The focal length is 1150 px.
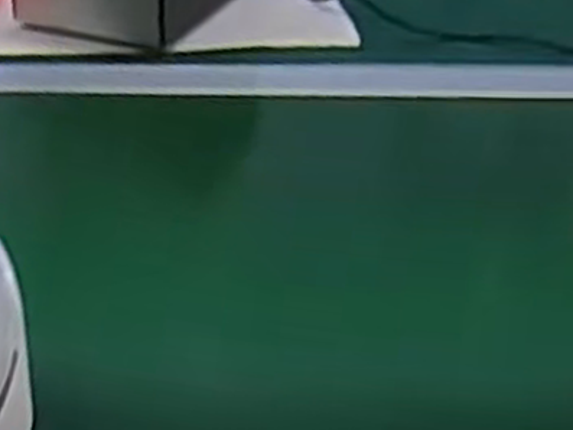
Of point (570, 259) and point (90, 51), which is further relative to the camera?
point (570, 259)

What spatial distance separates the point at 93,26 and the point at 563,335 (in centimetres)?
61.2

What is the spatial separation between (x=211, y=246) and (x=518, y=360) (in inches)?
13.12

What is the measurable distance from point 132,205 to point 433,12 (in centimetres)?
48.1

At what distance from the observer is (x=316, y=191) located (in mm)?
1228

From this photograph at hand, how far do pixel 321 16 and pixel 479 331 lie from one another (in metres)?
0.467

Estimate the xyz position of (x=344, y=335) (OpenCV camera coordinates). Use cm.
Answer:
(6.0, 12.9, 124.9)

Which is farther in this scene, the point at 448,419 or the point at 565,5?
the point at 448,419

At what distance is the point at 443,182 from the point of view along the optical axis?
1.222 meters

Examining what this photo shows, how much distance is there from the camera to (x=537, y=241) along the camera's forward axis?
1193 millimetres

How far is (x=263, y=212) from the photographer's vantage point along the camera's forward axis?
48.43 inches

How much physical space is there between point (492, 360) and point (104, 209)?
0.428 meters

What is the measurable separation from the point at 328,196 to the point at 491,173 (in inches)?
6.56

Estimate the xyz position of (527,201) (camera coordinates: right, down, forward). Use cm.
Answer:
(24.0, -1.4, 119.6)

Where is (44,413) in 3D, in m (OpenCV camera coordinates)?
(-0.261, 0.214, 1.218)

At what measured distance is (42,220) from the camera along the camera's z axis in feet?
3.924

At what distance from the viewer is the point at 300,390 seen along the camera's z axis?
1251mm

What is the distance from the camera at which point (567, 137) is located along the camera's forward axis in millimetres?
1174

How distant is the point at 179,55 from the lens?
811 mm

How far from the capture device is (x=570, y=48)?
0.828 m

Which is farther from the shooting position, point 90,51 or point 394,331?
point 394,331
